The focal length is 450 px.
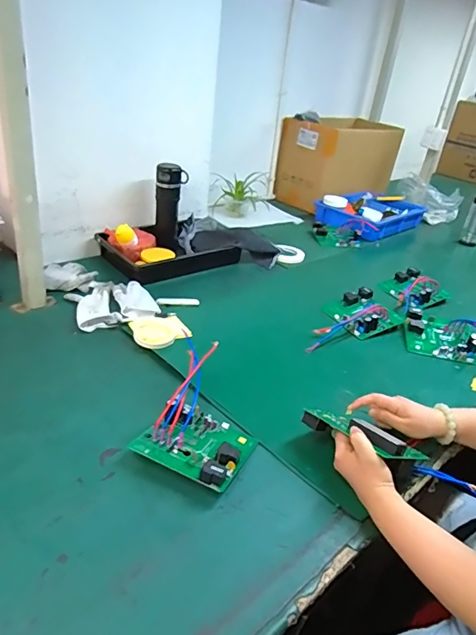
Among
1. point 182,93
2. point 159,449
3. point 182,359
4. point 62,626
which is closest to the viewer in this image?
point 62,626

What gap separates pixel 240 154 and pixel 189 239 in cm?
59.7

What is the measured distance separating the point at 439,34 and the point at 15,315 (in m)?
2.029

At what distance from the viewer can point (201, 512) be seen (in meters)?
0.609

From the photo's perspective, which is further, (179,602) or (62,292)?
(62,292)

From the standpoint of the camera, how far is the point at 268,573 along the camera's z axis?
1.789 ft

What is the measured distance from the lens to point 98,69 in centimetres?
106.9

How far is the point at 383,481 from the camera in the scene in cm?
59.9

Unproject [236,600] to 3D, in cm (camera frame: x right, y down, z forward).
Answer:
(-0.2, 32.4, 51.4)

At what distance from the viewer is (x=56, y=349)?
2.918ft

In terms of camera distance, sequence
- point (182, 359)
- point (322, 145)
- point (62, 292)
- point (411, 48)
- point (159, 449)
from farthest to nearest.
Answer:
point (411, 48) → point (322, 145) → point (62, 292) → point (182, 359) → point (159, 449)

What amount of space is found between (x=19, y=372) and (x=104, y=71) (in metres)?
0.749

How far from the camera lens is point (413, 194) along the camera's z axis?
2.164 m

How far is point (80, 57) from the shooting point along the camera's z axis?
1017 mm

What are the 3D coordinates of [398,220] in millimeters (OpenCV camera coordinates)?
(622, -377, 1744)

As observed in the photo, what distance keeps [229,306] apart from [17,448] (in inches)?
22.76

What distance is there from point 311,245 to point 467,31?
3.825ft

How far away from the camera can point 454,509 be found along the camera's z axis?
86.5cm

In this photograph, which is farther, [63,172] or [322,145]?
[322,145]

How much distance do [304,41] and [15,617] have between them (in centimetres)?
200.6

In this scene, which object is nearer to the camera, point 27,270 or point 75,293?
point 27,270

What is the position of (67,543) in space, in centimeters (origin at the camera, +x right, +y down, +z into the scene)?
(-21.0, 27.8, 55.3)

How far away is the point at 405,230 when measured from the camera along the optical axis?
181.5 cm
